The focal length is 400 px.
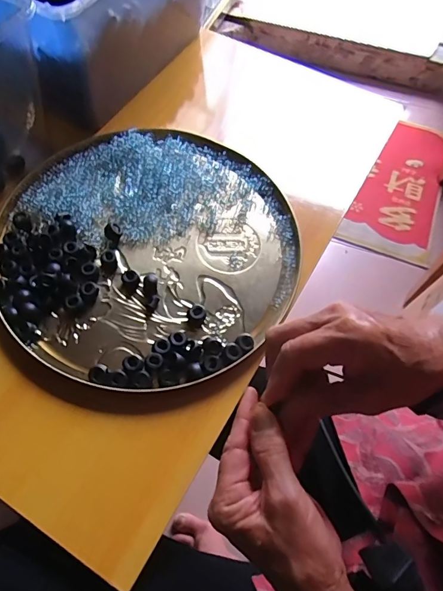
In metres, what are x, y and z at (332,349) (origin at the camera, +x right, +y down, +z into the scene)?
(0.067, 0.035, 0.254)

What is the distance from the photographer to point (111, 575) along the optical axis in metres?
0.28

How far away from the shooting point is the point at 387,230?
3.587 ft

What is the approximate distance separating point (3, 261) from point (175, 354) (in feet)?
0.62

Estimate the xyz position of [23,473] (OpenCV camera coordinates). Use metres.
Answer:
(-0.153, 0.138, 0.290)

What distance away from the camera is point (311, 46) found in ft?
4.54

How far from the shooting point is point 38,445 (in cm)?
30.3

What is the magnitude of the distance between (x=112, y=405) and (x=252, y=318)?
0.485 feet

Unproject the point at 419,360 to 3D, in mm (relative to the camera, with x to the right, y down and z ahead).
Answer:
(120, 41, 256)

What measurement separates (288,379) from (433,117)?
137.7 cm

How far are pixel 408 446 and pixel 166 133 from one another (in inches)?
16.55

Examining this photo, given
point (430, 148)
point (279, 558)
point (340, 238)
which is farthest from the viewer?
point (430, 148)

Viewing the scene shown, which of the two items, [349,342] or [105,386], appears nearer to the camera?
[349,342]

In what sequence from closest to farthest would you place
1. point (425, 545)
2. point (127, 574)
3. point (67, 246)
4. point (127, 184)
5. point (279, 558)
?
point (279, 558) < point (127, 574) < point (425, 545) < point (67, 246) < point (127, 184)

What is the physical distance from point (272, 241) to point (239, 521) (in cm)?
26.1

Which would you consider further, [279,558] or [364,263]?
[364,263]

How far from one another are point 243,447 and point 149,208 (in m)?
0.25

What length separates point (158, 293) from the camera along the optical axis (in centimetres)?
37.6

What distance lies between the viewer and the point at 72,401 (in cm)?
32.2

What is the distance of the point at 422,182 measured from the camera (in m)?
1.19

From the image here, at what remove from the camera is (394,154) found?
1.22 m

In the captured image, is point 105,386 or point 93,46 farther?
point 93,46

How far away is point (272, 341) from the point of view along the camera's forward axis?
289 mm
